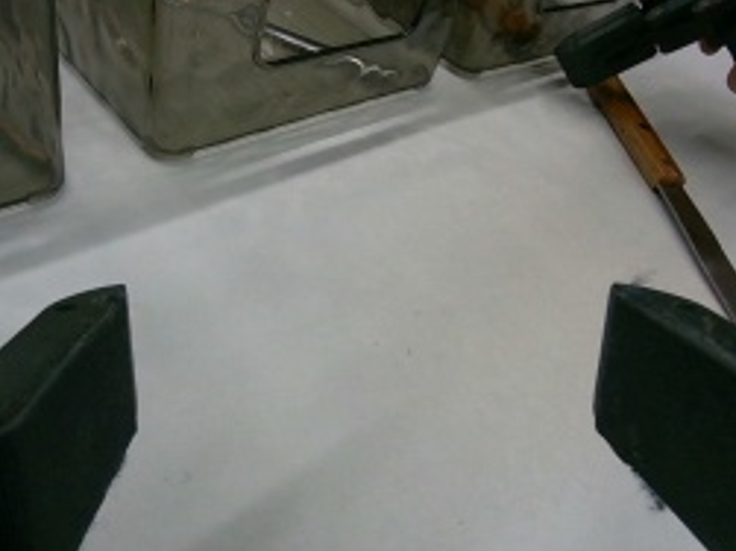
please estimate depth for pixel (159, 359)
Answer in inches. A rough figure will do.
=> About 6 in.
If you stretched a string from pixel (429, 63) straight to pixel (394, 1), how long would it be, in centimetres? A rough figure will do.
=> About 5 cm.
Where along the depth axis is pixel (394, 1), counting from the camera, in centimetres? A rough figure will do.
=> About 24 cm.
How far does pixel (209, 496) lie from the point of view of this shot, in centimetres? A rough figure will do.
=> About 14 cm.
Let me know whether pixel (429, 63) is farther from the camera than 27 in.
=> No.
